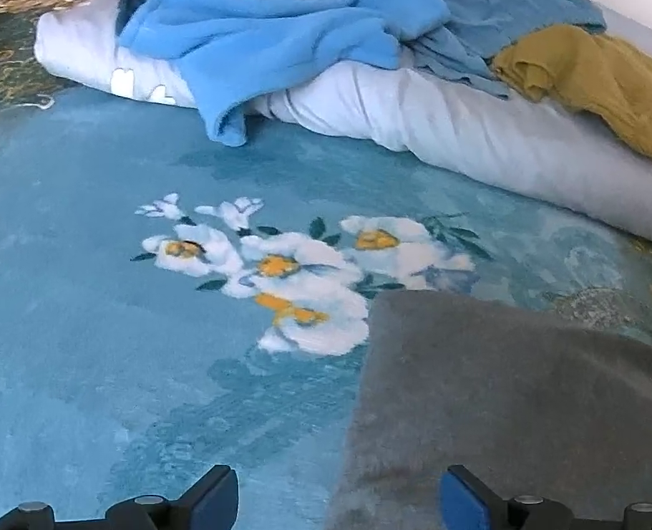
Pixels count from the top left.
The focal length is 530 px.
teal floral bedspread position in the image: (x=17, y=311)
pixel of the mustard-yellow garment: (x=647, y=103)
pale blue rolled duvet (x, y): (x=482, y=130)
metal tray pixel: No metal tray in view
